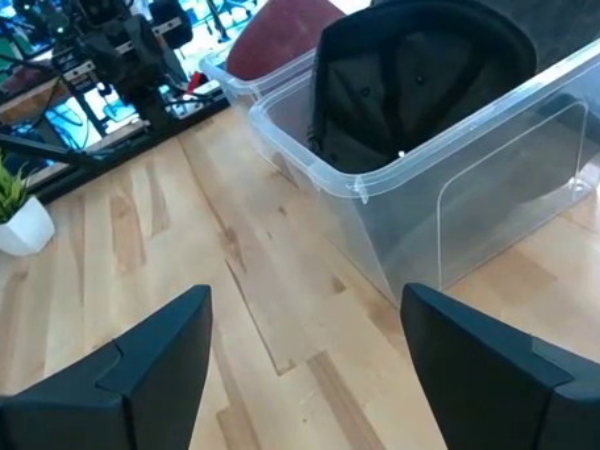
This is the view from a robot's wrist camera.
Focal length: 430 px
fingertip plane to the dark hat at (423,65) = 31.3 centimeters
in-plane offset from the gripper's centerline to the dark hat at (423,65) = Right by 12.0 centimeters and up by 6.6 centimeters
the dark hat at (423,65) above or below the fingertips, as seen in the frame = Above
